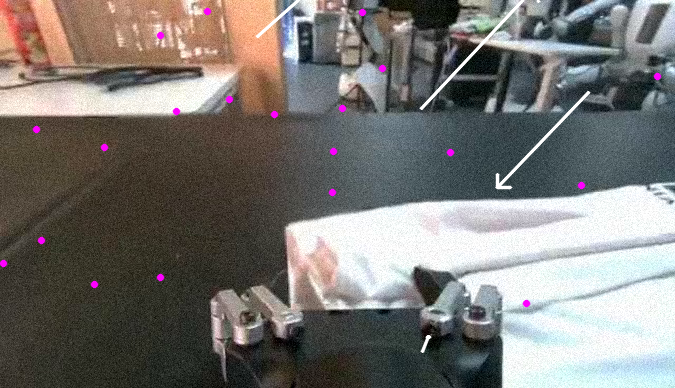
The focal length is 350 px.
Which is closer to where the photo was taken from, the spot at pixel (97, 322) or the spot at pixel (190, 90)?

The spot at pixel (97, 322) is nearer.

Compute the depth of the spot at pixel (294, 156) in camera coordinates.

It's 0.431 m away.

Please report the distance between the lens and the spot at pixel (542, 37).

2.357 m or so.

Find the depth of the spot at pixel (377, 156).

I'd say 0.434 m.

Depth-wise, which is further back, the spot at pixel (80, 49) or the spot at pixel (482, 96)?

The spot at pixel (482, 96) is further away.

